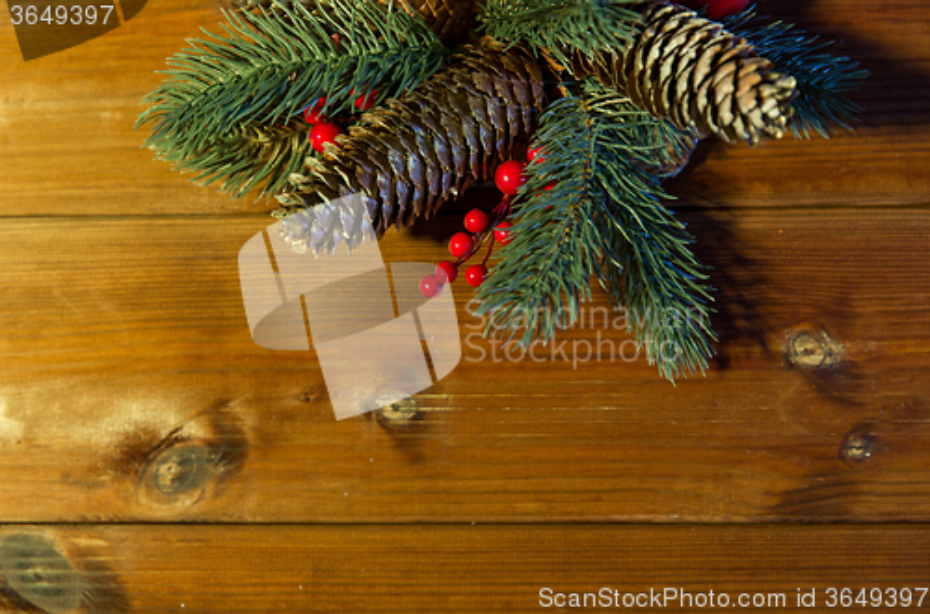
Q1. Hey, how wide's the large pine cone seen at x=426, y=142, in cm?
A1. Approx. 4.5 centimeters

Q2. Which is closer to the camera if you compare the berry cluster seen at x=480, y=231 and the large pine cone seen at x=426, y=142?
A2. The large pine cone

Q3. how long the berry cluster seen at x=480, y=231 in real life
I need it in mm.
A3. Approx. 86 millimeters

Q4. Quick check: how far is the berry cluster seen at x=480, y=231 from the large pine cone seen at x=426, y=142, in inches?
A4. Approx. 2.6 inches

